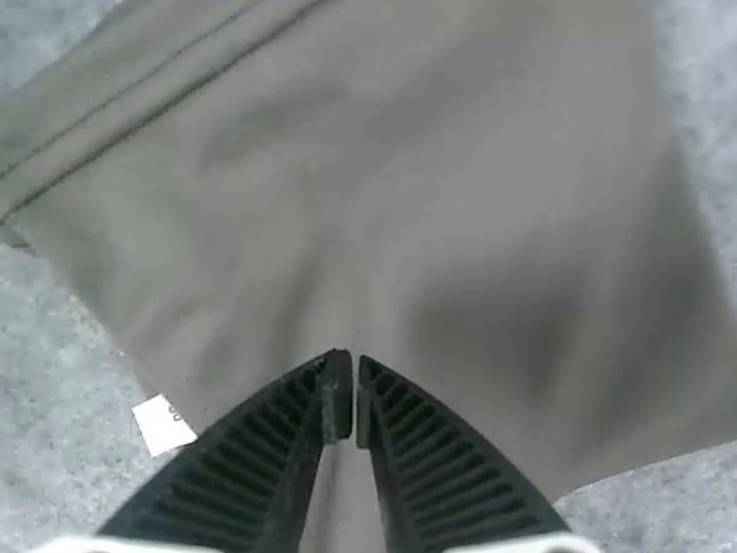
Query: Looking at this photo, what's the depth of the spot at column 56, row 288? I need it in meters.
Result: about 0.172 meters
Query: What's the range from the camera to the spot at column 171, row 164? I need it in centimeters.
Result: about 15.8 centimeters
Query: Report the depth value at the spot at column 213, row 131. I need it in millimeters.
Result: about 155 millimeters
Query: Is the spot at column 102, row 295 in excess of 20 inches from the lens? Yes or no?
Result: no
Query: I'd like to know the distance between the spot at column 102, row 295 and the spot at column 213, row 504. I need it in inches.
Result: about 4.2 inches
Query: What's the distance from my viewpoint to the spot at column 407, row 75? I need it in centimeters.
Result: about 15.0 centimeters
